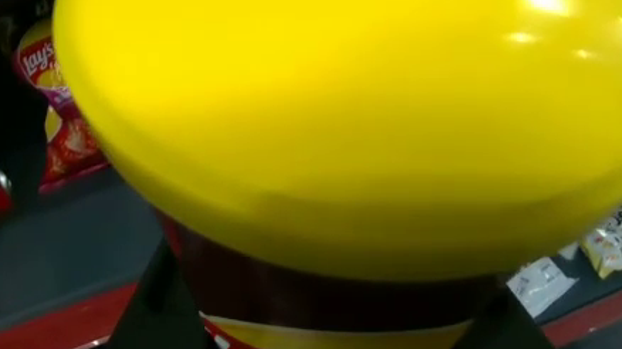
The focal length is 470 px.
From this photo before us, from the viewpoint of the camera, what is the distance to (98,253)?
0.40m

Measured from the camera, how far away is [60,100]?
456 millimetres

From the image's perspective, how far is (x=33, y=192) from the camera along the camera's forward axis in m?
0.49

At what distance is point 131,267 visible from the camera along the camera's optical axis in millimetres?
372

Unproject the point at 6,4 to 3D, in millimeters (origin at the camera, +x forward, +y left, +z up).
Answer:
(491, 339, 190)

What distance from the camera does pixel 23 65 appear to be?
18.06 inches

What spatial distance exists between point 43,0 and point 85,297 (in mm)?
334

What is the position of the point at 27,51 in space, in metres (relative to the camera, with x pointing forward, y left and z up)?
(0.457, 0.293, 0.127)

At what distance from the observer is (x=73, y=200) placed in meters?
0.47

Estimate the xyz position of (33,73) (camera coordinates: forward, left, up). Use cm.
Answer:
(45.6, 28.6, 10.5)

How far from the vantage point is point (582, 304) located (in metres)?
0.76

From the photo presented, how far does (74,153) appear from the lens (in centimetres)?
47.5

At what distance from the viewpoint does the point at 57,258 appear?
0.40m
